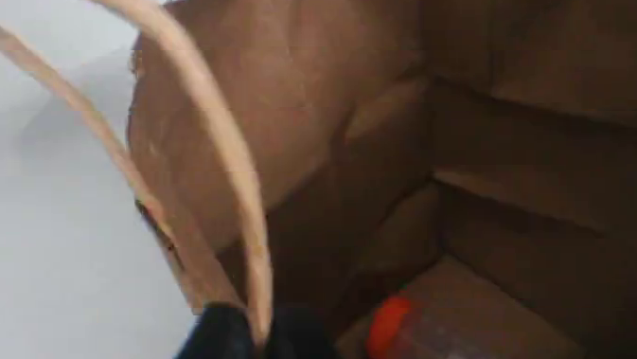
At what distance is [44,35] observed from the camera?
842 mm

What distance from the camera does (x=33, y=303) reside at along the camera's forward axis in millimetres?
566

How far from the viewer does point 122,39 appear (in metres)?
0.831

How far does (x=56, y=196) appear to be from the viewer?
2.138ft

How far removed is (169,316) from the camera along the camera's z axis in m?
0.551

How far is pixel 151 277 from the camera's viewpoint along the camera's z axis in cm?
58.1

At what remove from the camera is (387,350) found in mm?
460

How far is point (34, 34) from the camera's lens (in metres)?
0.847

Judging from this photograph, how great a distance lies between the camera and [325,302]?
438 millimetres

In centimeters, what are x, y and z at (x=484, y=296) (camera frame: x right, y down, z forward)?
(9.1, 6.4, 48.4)

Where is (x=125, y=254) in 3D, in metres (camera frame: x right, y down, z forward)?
(-0.135, 0.053, 0.598)
